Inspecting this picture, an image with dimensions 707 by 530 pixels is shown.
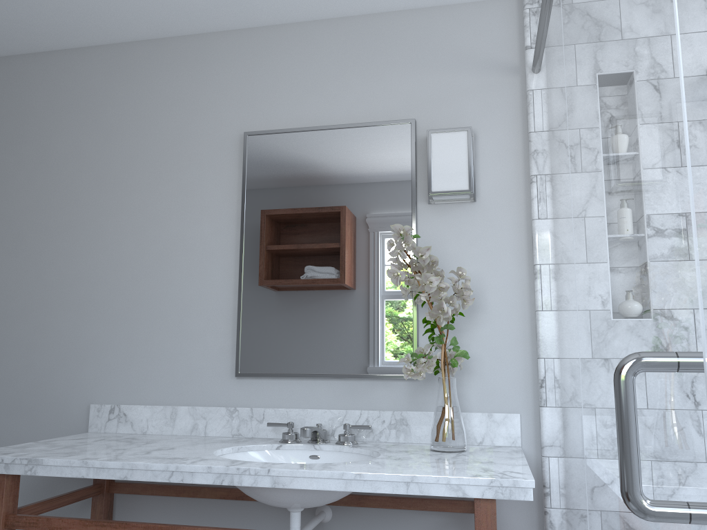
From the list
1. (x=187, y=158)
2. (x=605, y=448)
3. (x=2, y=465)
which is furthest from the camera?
(x=187, y=158)

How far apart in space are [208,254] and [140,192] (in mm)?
419

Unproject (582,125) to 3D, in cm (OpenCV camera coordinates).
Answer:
(111, -68, 298)

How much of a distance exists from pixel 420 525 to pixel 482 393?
0.50 m

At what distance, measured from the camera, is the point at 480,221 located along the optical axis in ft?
7.37

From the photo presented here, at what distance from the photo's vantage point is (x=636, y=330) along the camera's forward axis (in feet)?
7.82

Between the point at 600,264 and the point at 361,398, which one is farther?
the point at 600,264

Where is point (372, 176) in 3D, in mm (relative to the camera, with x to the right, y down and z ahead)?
(72, -338, 2334)

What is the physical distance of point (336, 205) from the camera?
234 cm

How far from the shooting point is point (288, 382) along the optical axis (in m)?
2.30

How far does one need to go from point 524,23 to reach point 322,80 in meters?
0.80

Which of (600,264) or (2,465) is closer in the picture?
(2,465)

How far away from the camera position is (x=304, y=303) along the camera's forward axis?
2310 mm

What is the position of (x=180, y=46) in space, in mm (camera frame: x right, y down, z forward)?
(-745, -941, 2638)

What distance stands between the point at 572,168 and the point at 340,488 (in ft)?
6.77

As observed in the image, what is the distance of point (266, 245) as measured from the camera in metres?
2.38

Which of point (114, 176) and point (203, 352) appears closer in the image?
point (203, 352)

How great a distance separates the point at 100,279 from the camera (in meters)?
2.54

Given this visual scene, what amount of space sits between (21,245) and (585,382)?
2439 mm

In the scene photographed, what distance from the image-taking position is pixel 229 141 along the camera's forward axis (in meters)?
2.51

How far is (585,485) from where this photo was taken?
228 centimetres

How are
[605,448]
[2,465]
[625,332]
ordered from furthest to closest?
[625,332] > [605,448] > [2,465]

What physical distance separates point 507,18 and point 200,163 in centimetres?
134
